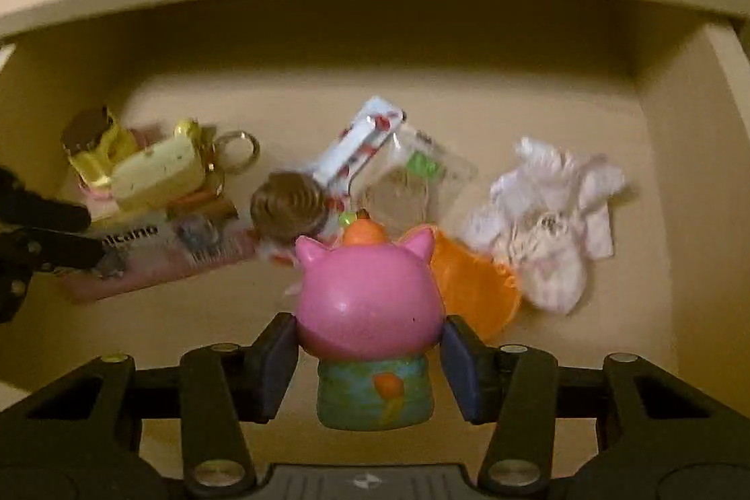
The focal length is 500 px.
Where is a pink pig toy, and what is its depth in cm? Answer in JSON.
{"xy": [369, 306], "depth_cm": 12.1}
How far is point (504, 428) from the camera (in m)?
0.07
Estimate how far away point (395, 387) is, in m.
0.12
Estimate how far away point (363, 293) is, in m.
0.12
